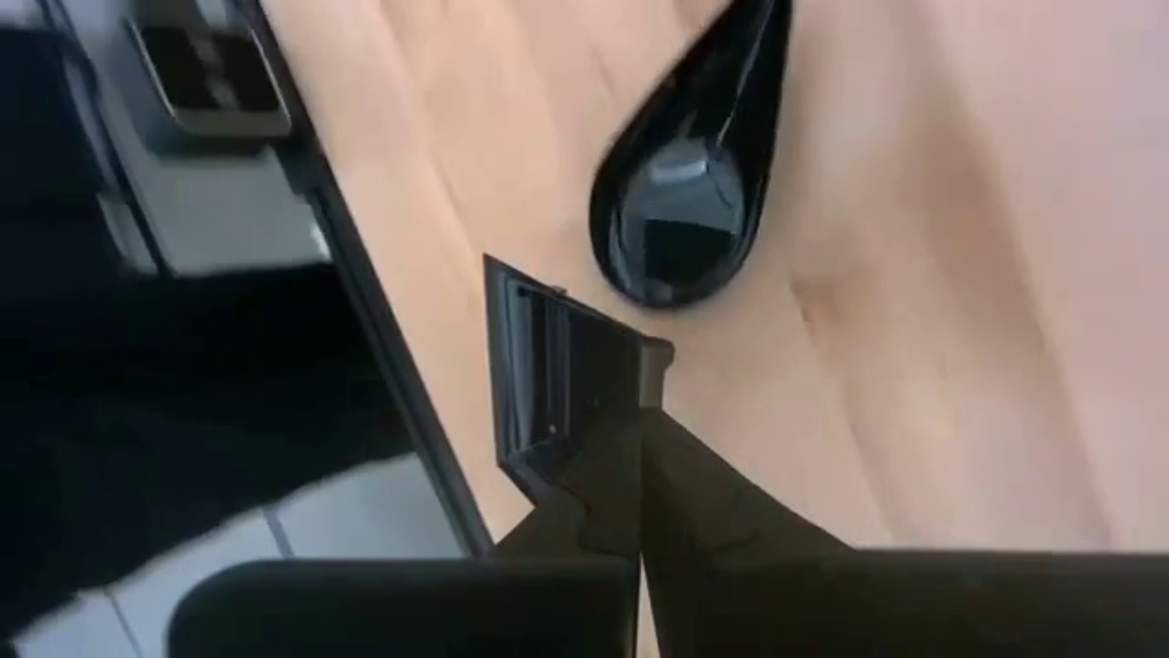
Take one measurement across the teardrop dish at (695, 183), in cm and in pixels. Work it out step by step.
True size ≈ 3.9 cm
Opposite edges: (622, 132), (770, 166)
Size in pixels = sqrt((770 - 622)^2 + (166 - 132)^2) = 152 px
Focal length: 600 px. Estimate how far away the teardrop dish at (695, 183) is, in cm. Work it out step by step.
Depth = focal length * true size / size in pixels = 600 * 3.9 / 152 = 15.4 cm
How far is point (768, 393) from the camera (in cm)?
16.6
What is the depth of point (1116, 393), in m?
0.13
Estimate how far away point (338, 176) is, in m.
0.23
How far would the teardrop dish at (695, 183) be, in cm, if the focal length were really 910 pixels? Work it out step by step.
Depth = focal length * true size / size in pixels = 910 * 3.9 / 152 = 23.3 cm
